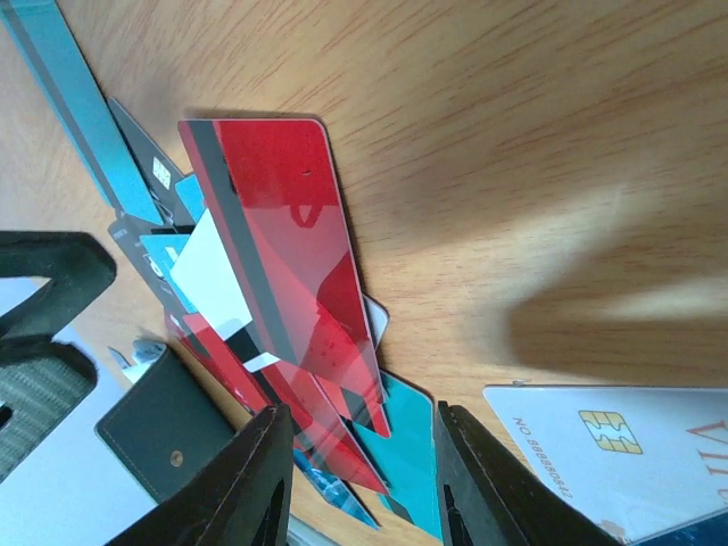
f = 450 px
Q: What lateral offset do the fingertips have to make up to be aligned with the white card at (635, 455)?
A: Right by 5 centimetres
